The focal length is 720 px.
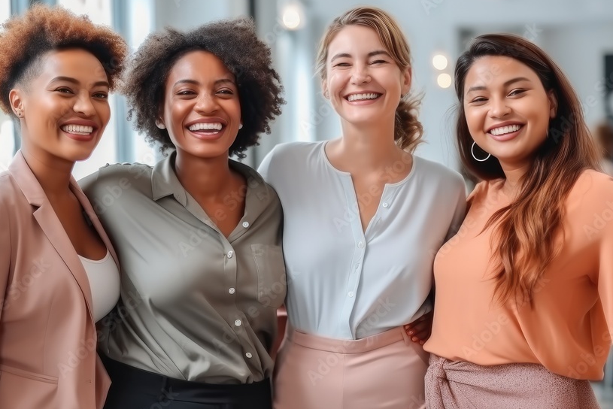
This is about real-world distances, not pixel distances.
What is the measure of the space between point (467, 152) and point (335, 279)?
57cm

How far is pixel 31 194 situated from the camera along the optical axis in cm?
174

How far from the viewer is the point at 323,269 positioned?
2070 mm

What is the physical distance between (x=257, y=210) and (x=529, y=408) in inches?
35.5

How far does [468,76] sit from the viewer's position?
80.4 inches

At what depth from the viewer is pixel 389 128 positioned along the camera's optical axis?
225cm

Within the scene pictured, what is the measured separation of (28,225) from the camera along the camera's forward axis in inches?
67.3

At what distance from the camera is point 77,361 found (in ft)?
5.72

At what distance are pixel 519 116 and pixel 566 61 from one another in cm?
562

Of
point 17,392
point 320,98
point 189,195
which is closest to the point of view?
point 17,392

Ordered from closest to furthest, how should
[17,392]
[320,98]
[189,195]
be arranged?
[17,392]
[189,195]
[320,98]

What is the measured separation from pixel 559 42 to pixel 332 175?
5603mm

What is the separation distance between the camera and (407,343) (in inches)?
81.2

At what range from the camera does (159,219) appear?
1.99 meters

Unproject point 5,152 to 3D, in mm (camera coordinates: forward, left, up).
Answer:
(2956, 1240, 216)

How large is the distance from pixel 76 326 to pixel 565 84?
1.41 meters

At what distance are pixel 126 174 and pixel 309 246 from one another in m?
0.57

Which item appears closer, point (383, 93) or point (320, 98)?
point (383, 93)

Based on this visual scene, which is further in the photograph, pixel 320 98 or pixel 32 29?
pixel 320 98

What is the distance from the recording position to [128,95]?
2.24 metres

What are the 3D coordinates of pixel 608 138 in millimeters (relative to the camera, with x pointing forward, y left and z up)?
(6152, -2549, 555)

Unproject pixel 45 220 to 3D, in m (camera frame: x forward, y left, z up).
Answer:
(1.74, 0.63, -0.04)
